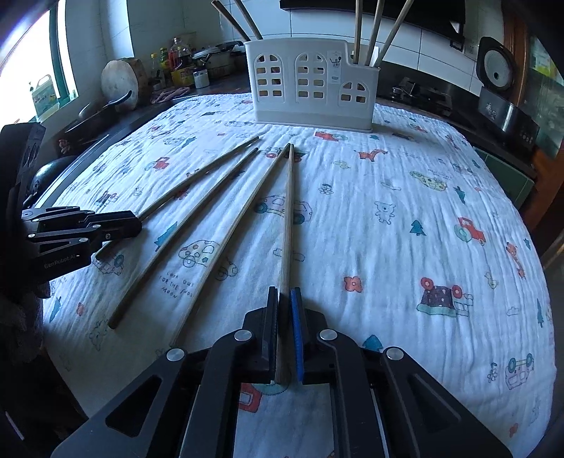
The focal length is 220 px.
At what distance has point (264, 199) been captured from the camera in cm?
18.6

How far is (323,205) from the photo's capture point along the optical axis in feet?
0.586

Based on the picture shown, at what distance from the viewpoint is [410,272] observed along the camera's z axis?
13.4 cm

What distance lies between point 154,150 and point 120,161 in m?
0.079

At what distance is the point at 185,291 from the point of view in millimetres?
134

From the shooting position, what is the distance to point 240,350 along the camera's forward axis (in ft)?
0.223

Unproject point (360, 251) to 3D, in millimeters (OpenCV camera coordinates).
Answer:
(57, 8, 148)

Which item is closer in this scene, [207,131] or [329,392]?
[329,392]

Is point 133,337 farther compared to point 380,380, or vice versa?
point 133,337

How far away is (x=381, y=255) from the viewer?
14.5 centimetres

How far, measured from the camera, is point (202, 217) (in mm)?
178

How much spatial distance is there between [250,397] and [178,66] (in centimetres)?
114.8

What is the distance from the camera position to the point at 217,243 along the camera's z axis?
159mm

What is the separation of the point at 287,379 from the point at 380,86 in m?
1.003

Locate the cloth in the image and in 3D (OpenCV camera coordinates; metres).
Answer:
(405, 229), at (0.103, -0.009, 0.159)

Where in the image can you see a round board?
(123, 84)

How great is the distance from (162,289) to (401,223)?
194mm

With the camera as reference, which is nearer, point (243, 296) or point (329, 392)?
point (329, 392)

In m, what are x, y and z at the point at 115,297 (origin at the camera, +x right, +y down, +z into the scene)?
(-0.132, 0.046, 0.131)
